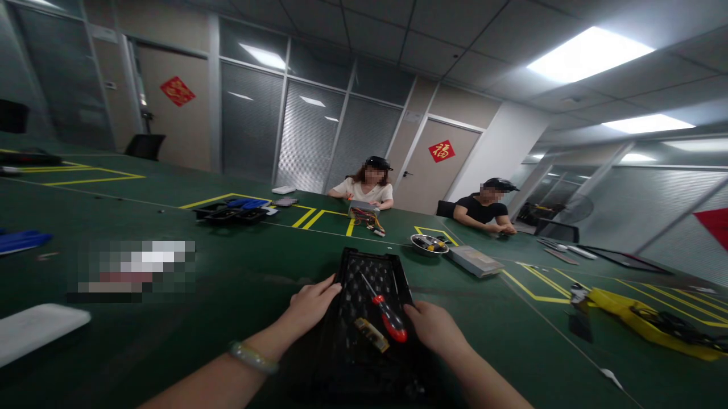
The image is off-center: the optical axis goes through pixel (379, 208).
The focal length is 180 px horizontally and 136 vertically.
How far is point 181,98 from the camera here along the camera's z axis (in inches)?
119.87

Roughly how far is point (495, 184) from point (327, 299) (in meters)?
1.584

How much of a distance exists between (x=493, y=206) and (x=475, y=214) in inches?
7.55

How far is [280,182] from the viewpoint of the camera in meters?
3.713

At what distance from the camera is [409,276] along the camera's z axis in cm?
55.1

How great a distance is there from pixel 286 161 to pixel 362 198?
10.867 feet

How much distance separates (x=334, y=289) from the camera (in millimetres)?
351

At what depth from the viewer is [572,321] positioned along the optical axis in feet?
1.716

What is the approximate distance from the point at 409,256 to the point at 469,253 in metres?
0.276

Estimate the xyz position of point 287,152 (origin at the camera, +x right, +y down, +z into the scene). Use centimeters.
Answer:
(-194.6, -156.5, 371.9)

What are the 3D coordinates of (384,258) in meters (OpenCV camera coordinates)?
(0.014, 0.213, 0.561)

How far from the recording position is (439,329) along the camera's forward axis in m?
0.299

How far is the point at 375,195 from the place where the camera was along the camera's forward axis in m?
1.433

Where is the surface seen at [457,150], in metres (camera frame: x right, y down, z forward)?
(1.360, -1.335, 3.082)

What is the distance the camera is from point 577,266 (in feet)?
3.419

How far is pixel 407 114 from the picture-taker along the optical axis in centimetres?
272.3
